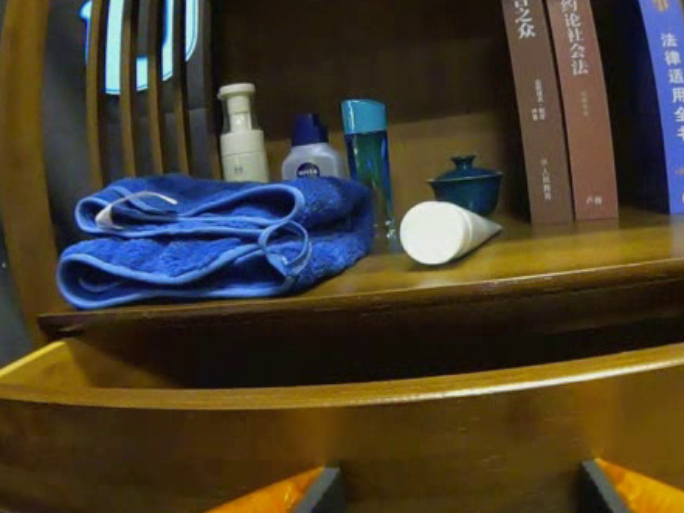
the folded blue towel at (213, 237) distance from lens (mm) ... 276
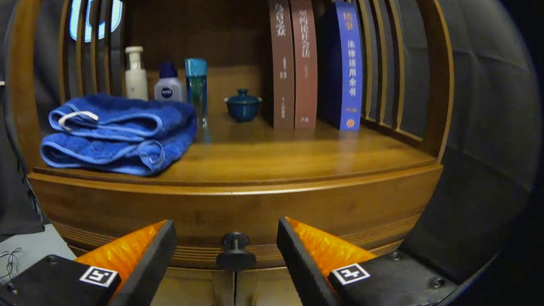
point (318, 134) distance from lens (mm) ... 348
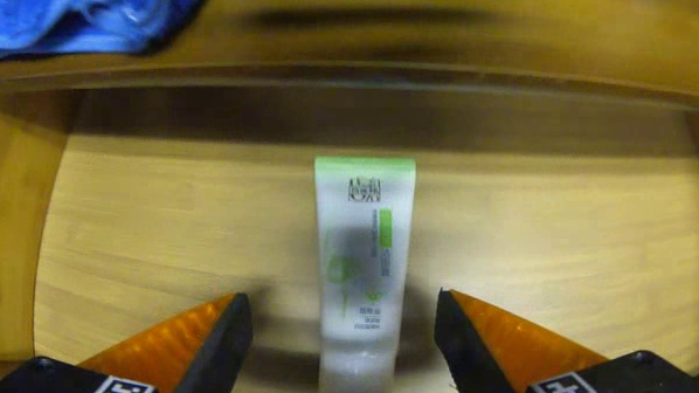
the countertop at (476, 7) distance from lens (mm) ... 107
